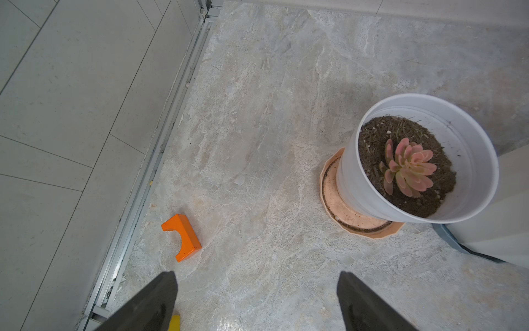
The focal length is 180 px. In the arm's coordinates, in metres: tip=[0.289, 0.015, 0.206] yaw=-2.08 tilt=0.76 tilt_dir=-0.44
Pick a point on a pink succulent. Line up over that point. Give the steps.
Pink succulent: pixel (410, 170)
Spot straight below the gripper: (265, 248)
Gap right in the picture ≈ 0.162 m
Gap up in the picture ≈ 0.081 m
Picture right, in the arm's axes = (cos(yaw), sin(yaw)) = (cos(-2.08), sin(-2.08)) = (-0.487, -0.873)
Picture up, in the arm's axes = (-sin(yaw), cos(yaw)) = (0.873, -0.487)
Move = gap right × picture right + gap up × picture up = 0.162 × (-0.487, -0.873) + 0.081 × (0.873, -0.487) = (-0.008, -0.181) m
Target = tip + move = (0.289, 0.015) + (-0.008, -0.181) = (0.281, -0.166) m
Length of the move = √((-0.008)² + (-0.181)²) = 0.181 m
Lined up before moving (within 0.02 m)? 0.181 ≥ 0.02, so no
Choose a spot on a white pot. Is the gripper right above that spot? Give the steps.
White pot: pixel (463, 139)
Spot straight below the gripper: (265, 248)
Gap right in the picture ≈ 0.218 m
Gap up in the picture ≈ 0.110 m
Picture right, in the arm's axes = (cos(yaw), sin(yaw)) = (cos(-2.08), sin(-2.08)) = (-0.487, -0.873)
Picture up, in the arm's axes = (-sin(yaw), cos(yaw)) = (0.873, -0.487)
Move = gap right × picture right + gap up × picture up = 0.218 × (-0.487, -0.873) + 0.110 × (0.873, -0.487) = (-0.010, -0.244) m
Target = tip + move = (0.289, 0.015) + (-0.010, -0.244) = (0.279, -0.229) m
Length of the move = √((-0.010)² + (-0.244)²) = 0.244 m
Lined up (within 0.02 m)? 0.244 ≥ 0.02, so no
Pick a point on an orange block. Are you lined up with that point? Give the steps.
Orange block: pixel (179, 224)
Spot straight below the gripper: (265, 248)
Gap right in the picture ≈ -0.127 m
Gap up in the picture ≈ 0.033 m
Picture right, in the arm's axes = (cos(yaw), sin(yaw)) = (cos(-2.08), sin(-2.08)) = (-0.487, -0.873)
Picture up, in the arm's axes = (-sin(yaw), cos(yaw)) = (0.873, -0.487)
Move = gap right × picture right + gap up × picture up = -0.127 × (-0.487, -0.873) + 0.033 × (0.873, -0.487) = (0.091, 0.095) m
Target = tip + move = (0.289, 0.015) + (0.091, 0.095) = (0.380, 0.110) m
Length of the move = √(0.091² + 0.095²) = 0.132 m
Lined up (within 0.02 m)? 0.132 ≥ 0.02, so no
